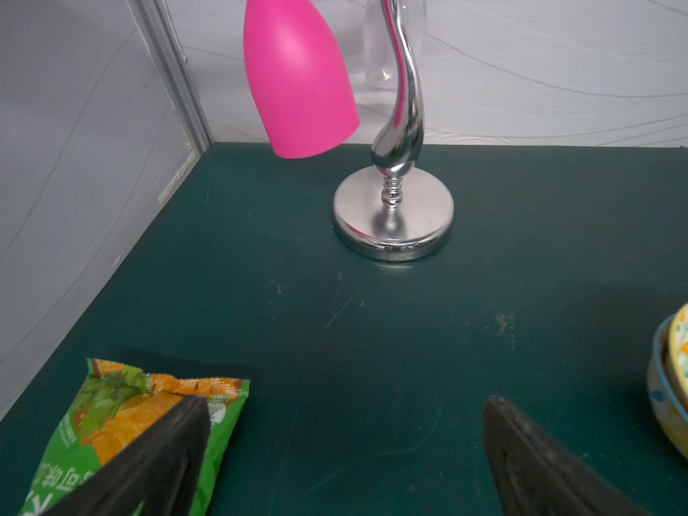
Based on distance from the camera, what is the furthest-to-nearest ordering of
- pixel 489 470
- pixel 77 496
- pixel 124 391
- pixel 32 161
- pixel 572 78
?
pixel 572 78, pixel 32 161, pixel 124 391, pixel 489 470, pixel 77 496

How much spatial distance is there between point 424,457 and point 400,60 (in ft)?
0.923

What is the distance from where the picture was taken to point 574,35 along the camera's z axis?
1.149 feet

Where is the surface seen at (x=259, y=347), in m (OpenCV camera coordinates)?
(-0.074, 0.073, 0.255)

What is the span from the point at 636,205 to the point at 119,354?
575mm

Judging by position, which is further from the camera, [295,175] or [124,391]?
[295,175]

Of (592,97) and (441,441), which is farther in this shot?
(592,97)

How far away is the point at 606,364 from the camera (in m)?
0.228

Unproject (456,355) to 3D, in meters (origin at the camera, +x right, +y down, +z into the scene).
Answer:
(0.094, 0.076, 0.241)

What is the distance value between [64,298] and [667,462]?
1.767ft

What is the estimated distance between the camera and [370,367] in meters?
0.240

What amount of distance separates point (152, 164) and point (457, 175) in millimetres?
447

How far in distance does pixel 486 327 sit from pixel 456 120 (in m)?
0.309

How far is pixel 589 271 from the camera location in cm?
28.4

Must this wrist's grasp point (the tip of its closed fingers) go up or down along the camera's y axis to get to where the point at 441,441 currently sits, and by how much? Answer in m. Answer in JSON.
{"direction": "down", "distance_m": 0.072}

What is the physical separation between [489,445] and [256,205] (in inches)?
13.59

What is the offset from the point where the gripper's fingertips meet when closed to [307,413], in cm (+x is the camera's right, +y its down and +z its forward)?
(-2.9, 6.1, 12.4)

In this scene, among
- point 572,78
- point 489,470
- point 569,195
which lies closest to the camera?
point 489,470

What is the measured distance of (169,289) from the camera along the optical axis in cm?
30.0

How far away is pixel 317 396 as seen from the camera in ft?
0.746

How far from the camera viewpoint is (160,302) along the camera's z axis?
28.9 cm

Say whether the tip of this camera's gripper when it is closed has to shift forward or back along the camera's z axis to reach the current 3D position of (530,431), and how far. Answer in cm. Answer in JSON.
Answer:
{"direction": "back", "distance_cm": 2.0}

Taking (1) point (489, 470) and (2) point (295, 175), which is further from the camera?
(2) point (295, 175)

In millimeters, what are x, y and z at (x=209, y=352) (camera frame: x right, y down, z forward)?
(-117, 77, 255)

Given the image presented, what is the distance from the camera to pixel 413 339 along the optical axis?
25.2 cm

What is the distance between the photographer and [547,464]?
6.9 cm

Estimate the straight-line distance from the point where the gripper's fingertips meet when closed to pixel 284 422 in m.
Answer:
0.145
